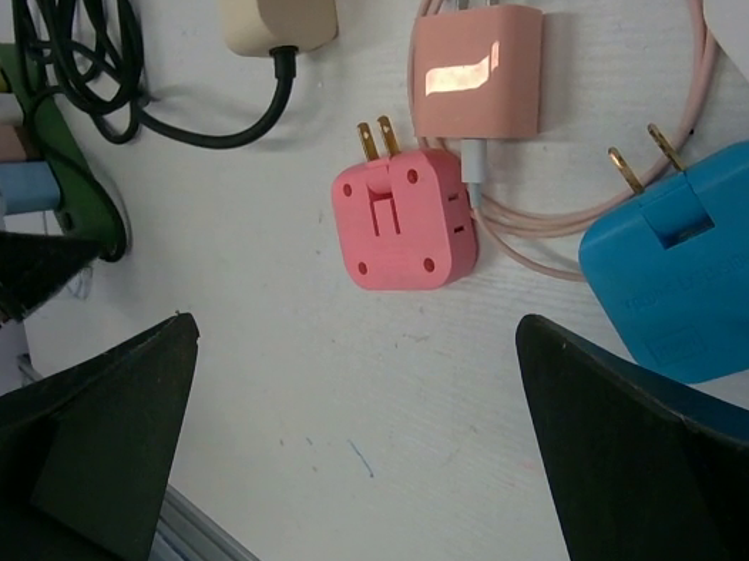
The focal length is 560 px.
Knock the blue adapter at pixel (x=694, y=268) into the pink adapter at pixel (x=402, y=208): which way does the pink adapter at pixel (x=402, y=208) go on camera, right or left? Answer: left
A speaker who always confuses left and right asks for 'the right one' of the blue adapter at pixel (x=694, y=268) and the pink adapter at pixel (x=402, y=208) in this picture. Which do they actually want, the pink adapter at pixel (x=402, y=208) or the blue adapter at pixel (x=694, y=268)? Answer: the pink adapter
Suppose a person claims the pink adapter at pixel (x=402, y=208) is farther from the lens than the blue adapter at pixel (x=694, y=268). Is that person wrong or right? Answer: right
